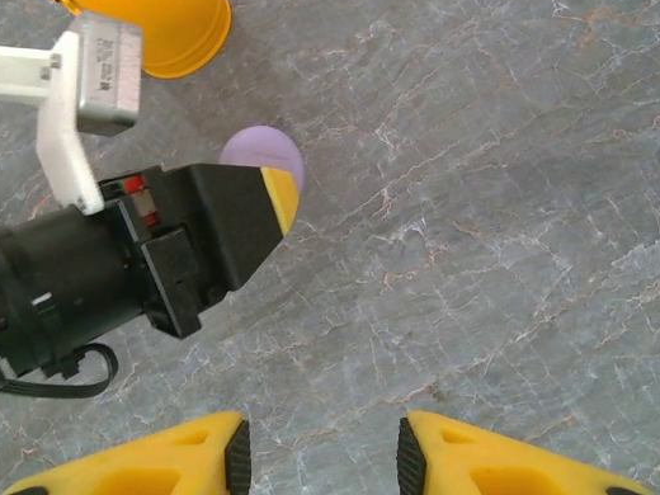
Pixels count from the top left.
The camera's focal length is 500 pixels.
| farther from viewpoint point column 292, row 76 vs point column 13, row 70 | point column 292, row 76 |
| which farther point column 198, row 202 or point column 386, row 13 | point column 386, row 13 |
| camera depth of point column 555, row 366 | 27.4cm |
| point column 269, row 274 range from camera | 33.5cm |
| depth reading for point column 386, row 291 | 31.0cm |
